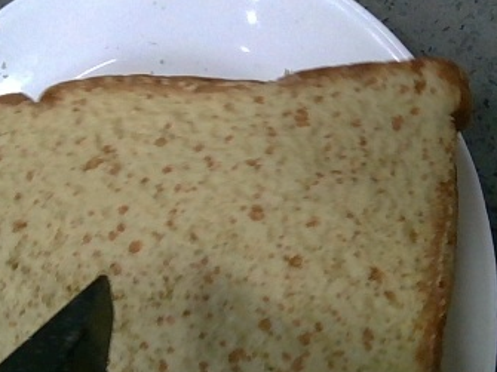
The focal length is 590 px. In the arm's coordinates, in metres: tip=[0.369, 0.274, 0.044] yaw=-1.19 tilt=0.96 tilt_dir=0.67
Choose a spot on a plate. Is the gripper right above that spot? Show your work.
Plate: pixel (178, 9)
Spot straight below the gripper: (333, 311)
Offset right in the picture: about -0.054 m
Offset up in the picture: about 0.102 m
Picture right, in the arm's axes = (cos(yaw), sin(yaw)) = (cos(-1.19), sin(-1.19)) = (0.372, -0.928)
Picture up, in the arm's axes = (-sin(yaw), cos(yaw)) = (0.928, 0.372)
Move = offset right * picture right + offset up * picture up = -0.054 * (0.372, -0.928) + 0.102 * (0.928, 0.372) = (0.075, 0.088) m
New position = tip + move = (0.369, 0.274) + (0.075, 0.088) = (0.444, 0.362) m
Length of the move = sqrt(0.075^2 + 0.088^2) = 0.116 m
Lined up (within 0.02 m)? 0.116 >= 0.02, so no
